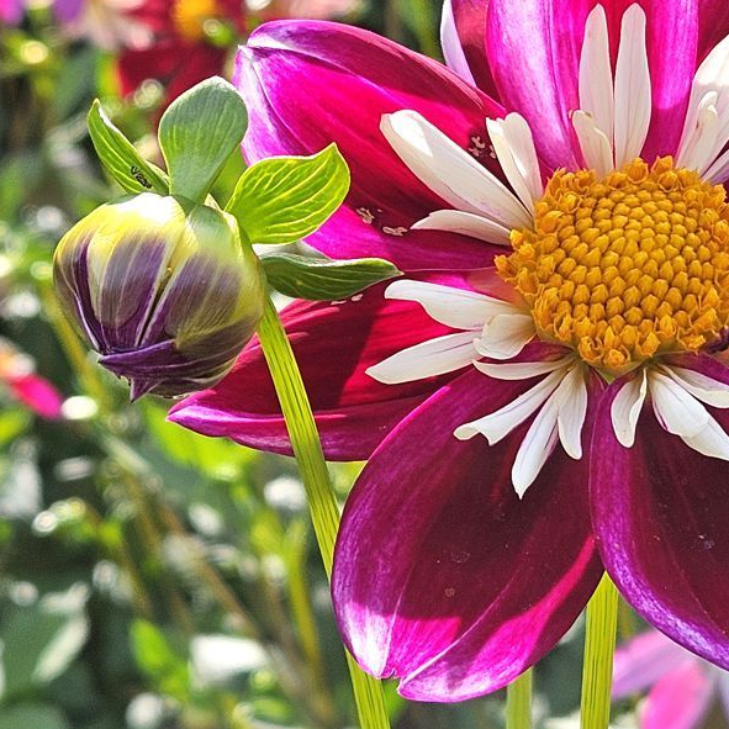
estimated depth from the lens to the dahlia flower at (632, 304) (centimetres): 23.7
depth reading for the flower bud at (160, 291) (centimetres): 20.3
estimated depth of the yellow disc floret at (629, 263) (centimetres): 23.6
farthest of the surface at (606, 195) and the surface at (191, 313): surface at (606, 195)
